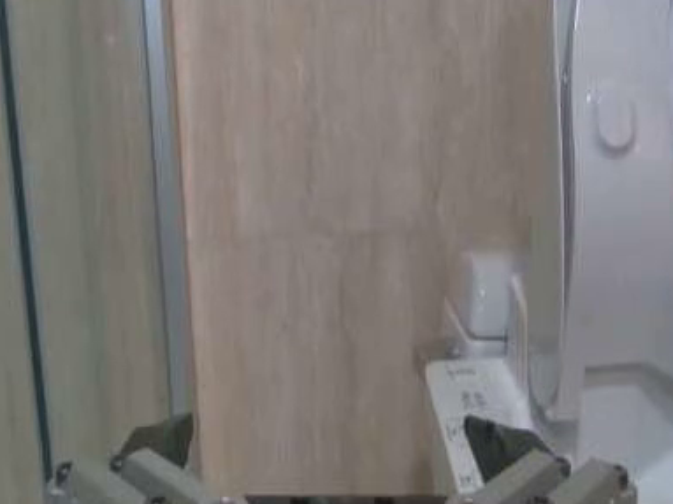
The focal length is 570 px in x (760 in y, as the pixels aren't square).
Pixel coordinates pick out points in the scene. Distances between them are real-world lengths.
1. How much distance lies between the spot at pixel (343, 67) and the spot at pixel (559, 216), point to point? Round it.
Roughly 40 cm
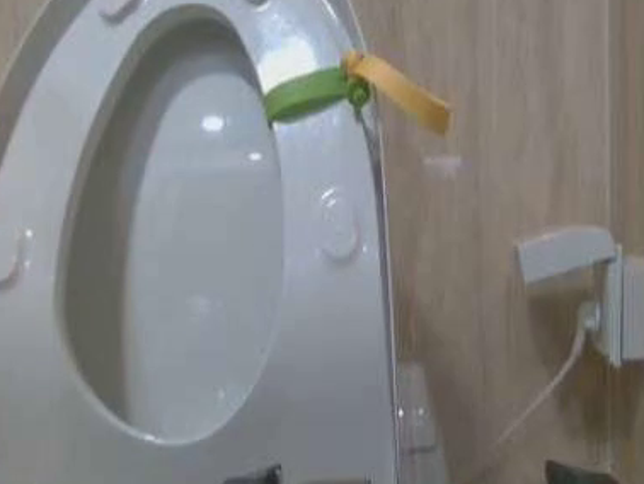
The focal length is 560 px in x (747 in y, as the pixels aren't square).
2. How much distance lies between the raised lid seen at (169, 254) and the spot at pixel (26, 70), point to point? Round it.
Roughly 19 cm
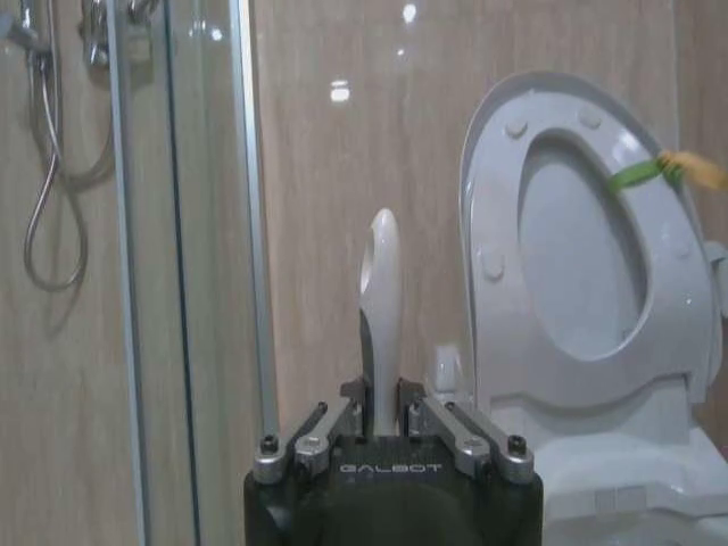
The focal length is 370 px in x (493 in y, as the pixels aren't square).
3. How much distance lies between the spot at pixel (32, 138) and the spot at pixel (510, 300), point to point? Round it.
Roughly 115 cm
